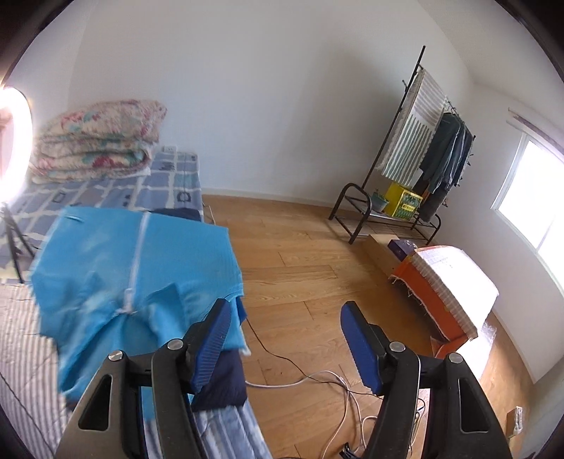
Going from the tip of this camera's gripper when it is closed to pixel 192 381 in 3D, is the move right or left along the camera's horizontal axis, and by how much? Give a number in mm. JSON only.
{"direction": "left", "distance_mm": 32}

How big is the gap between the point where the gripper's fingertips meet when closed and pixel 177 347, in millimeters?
74

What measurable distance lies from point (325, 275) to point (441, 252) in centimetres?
97.5

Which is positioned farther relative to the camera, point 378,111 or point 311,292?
point 378,111

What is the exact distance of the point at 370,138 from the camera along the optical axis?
1.735m

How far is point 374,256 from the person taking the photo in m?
1.541

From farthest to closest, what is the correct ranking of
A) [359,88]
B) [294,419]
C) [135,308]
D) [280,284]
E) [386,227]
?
[386,227] → [359,88] → [280,284] → [294,419] → [135,308]

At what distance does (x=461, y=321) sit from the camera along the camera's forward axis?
0.865 metres

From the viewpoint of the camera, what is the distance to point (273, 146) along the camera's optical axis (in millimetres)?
1530

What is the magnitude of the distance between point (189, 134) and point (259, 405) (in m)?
1.529

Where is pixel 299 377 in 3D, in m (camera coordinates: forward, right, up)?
(0.692, 0.058, -0.503)

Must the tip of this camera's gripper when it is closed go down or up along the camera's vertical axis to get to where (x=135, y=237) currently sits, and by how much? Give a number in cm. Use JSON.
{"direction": "up", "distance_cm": 4.4}

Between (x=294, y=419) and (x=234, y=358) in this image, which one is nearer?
(x=234, y=358)

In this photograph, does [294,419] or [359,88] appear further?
[359,88]

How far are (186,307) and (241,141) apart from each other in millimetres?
1429

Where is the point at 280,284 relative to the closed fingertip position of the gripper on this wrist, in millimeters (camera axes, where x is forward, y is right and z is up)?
(933, -17, -174)

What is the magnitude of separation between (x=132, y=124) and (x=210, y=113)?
0.662m

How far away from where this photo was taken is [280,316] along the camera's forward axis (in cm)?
90.1

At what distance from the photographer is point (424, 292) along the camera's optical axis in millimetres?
1125

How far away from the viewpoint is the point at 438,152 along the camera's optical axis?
4.448ft

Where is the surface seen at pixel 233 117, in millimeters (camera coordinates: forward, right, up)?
(1277, -339, 849)

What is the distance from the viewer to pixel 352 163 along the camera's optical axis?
6.090ft

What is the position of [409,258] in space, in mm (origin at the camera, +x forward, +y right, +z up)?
(1246, 823, -109)

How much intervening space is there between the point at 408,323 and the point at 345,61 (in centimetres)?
190.8

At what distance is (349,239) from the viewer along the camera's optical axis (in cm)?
165.2

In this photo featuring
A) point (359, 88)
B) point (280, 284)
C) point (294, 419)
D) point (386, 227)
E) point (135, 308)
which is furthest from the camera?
point (386, 227)

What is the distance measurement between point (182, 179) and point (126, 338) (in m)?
0.911
